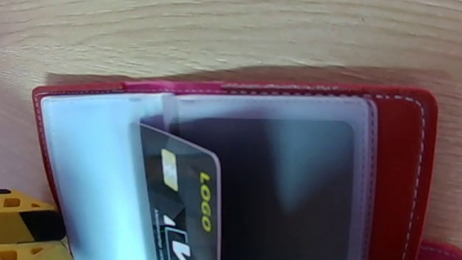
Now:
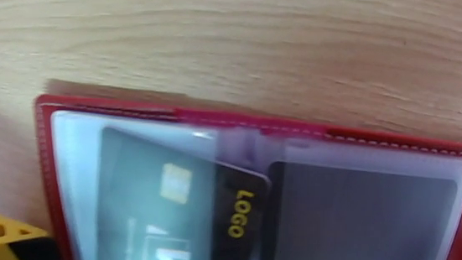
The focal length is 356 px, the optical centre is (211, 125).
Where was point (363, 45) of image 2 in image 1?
[320, 25]
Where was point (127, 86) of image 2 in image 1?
[123, 73]
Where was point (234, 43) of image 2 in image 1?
[204, 30]
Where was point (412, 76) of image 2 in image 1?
[373, 54]
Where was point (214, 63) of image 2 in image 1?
[189, 49]
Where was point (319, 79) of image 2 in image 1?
[279, 60]
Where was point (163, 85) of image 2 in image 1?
[150, 71]
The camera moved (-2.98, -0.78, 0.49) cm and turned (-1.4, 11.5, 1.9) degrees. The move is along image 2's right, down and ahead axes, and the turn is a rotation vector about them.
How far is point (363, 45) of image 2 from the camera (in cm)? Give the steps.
In image 1: (320, 25)
Lens distortion: too large to triangulate
Depth by eye ≈ 8.4 cm
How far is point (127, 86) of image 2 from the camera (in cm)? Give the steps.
In image 1: (123, 73)
Lens distortion: small
Corrected for the turn = (123, 73) rotated by (1.4, -11.5, -1.9) degrees = (40, 64)
Disparity in x = 40 − 127 = -87 px
Pixels from centre = 40 − 211 = -171 px
Depth = (focal length × move right − pixels from centre × move ahead) / disparity = (356 × (-2.98) − (-171) × 0.49) / (-87) = (-1060.88 − (-83.79)) / (-87) = -977.09 / (-87) = 11.2 cm
